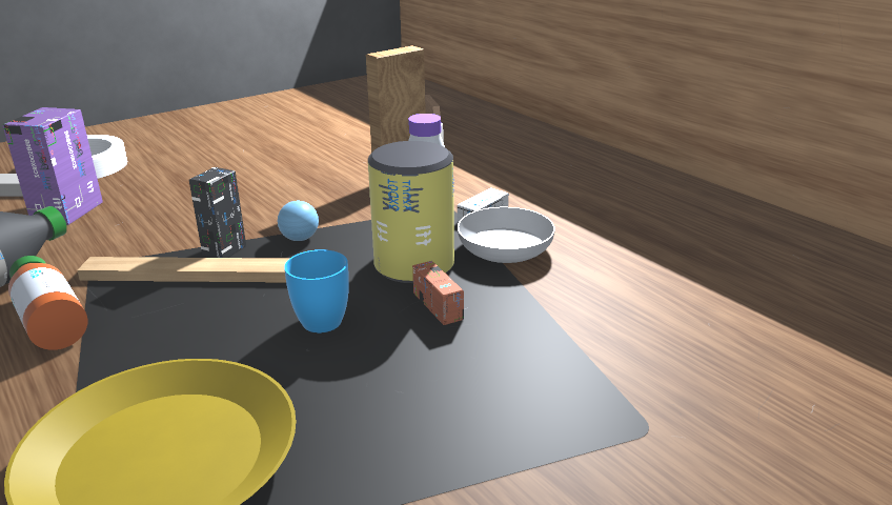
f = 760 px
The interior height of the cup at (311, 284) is 4.5 cm.
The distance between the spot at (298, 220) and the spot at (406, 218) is 13.9 cm.
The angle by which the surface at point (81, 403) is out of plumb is 57 degrees.
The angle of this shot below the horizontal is 28 degrees.
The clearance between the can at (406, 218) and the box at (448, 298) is 0.9 cm.
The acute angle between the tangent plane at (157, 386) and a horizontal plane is 33 degrees.
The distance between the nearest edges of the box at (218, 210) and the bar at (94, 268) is 1.3 cm.
